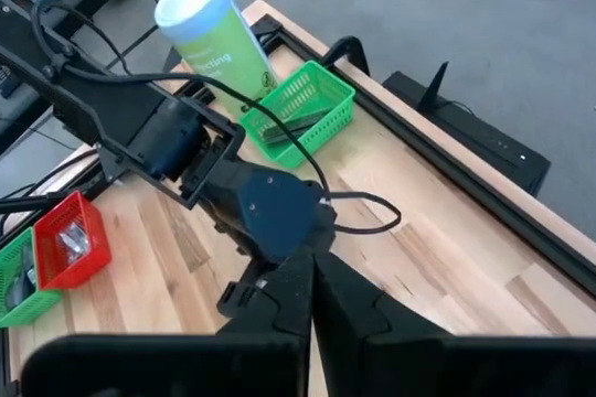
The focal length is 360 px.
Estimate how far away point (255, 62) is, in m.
0.543
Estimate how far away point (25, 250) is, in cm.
65.6
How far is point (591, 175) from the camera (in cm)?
111.3
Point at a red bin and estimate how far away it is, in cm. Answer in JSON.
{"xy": [62, 275], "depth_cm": 57.2}
